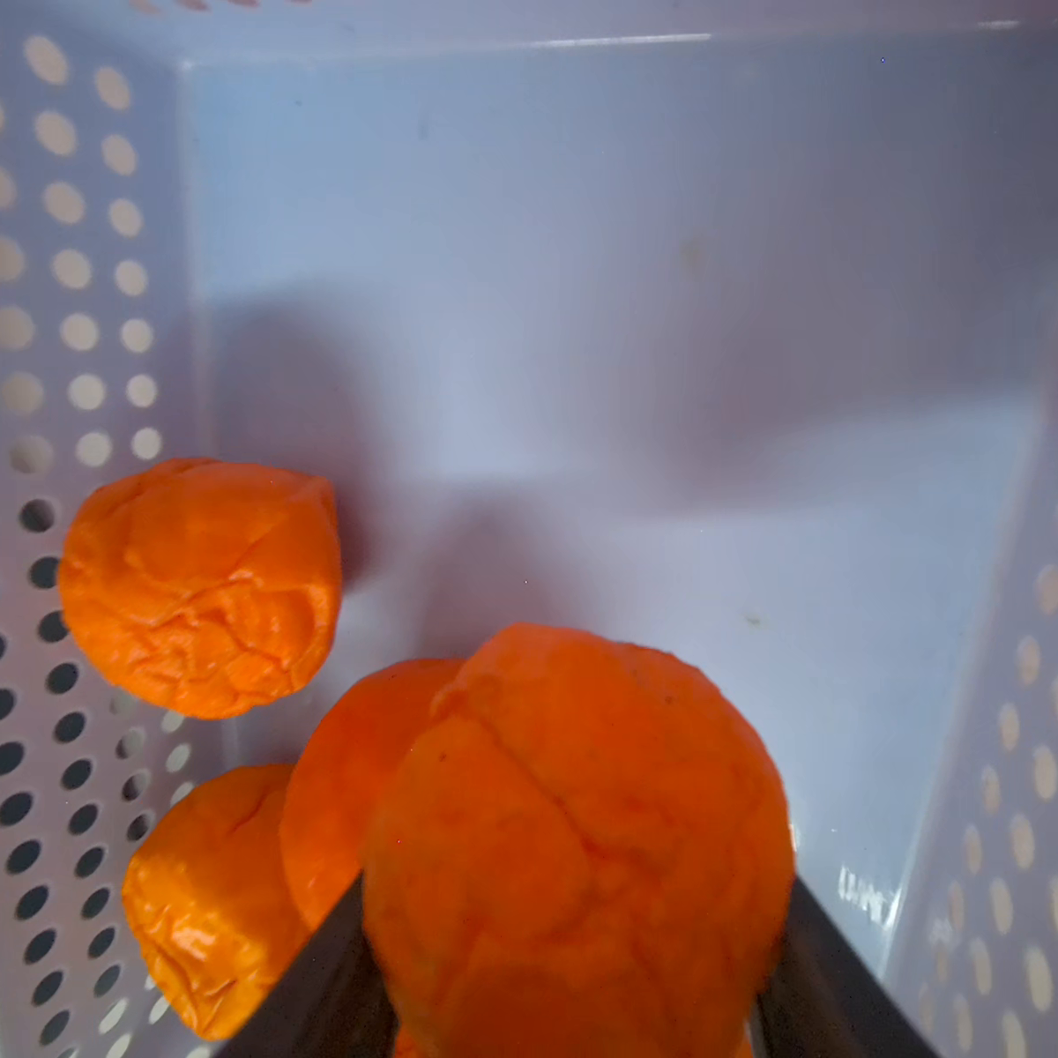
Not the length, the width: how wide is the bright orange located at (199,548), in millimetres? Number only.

65

